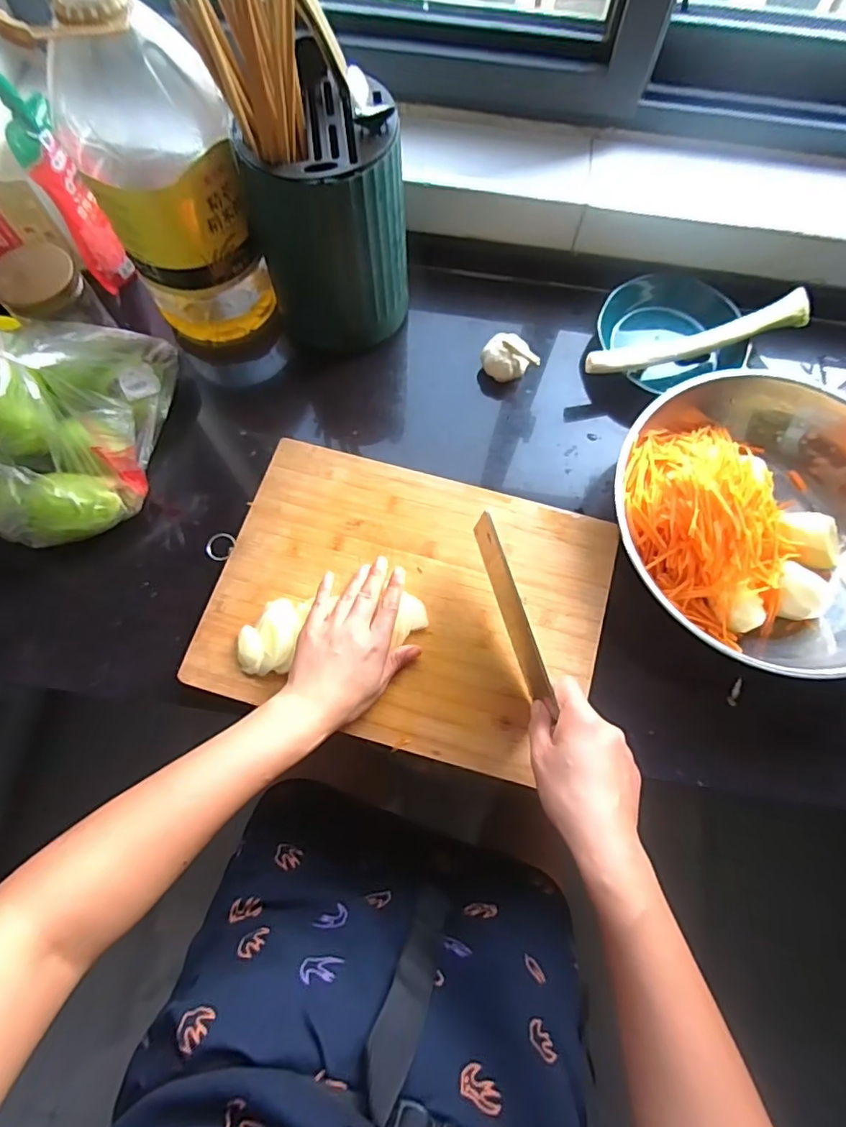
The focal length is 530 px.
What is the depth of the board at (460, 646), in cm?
51.9
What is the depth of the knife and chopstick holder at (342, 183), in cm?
54.3
